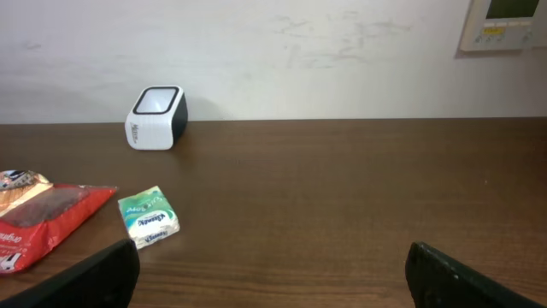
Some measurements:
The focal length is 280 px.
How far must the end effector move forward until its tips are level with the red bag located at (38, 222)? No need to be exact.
18cm.
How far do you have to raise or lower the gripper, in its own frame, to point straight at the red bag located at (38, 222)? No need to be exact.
13cm down.
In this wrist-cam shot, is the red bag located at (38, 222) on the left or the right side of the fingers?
Left.
